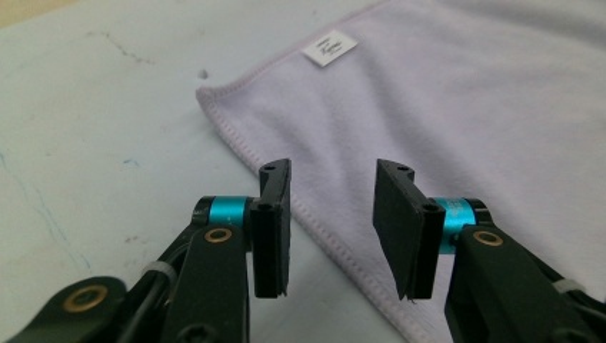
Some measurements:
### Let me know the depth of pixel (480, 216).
Approx. 79 mm

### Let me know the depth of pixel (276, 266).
Approx. 76 mm

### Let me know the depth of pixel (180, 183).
Approx. 131 mm

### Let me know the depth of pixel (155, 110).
Approx. 149 mm

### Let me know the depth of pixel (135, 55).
Approx. 165 mm

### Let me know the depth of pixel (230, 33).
Approx. 180 mm

